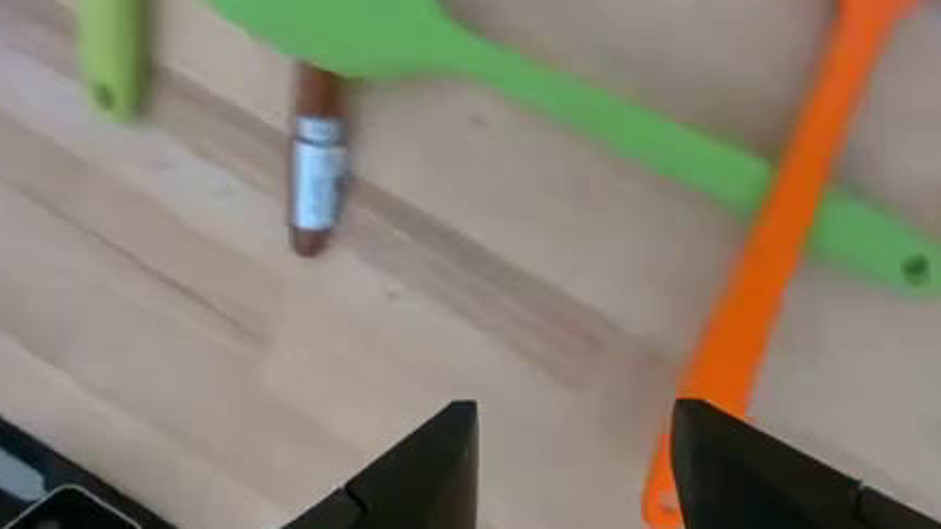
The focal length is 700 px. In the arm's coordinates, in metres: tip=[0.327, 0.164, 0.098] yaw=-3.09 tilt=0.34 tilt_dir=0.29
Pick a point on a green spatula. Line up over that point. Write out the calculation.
Green spatula: pixel (462, 46)
Spot straight below the gripper: (659, 237)
Gap right in the image ~ -0.050 m
Gap up in the image ~ 0.049 m
Image right, in the arm's axes = (cos(yaw), sin(yaw)) = (cos(-3.09), sin(-3.09)) = (-0.999, -0.052)
Image up, in the arm's axes = (-sin(yaw), cos(yaw)) = (0.052, -0.999)
Move = gap right * image right + gap up * image up = -0.050 * (-0.999, -0.052) + 0.049 * (0.052, -0.999) = (0.052, -0.046) m
Goal = tip + move = (0.327, 0.164) + (0.052, -0.046) = (0.379, 0.118) m
Length of the move = sqrt(0.052**2 + (-0.046)**2) = 0.069 m
Lined up already (within 0.02 m)? 0.069 >= 0.02, so no
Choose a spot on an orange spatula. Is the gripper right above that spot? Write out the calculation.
Orange spatula: pixel (773, 264)
Spot straight below the gripper: (659, 237)
Gap right in the image ~ 0.030 m
Gap up in the image ~ 0.002 m
Image right, in the arm's axes = (cos(yaw), sin(yaw)) = (cos(-3.09), sin(-3.09)) = (-0.999, -0.052)
Image up, in the arm's axes = (-sin(yaw), cos(yaw)) = (0.052, -0.999)
Move = gap right * image right + gap up * image up = 0.030 * (-0.999, -0.052) + 0.002 * (0.052, -0.999) = (-0.030, -0.004) m
Goal = tip + move = (0.327, 0.164) + (-0.030, -0.004) = (0.297, 0.160) m
Length of the move = sqrt((-0.030)**2 + (-0.004)**2) = 0.030 m
Lined up (within 0.02 m)? 0.030 >= 0.02, so no
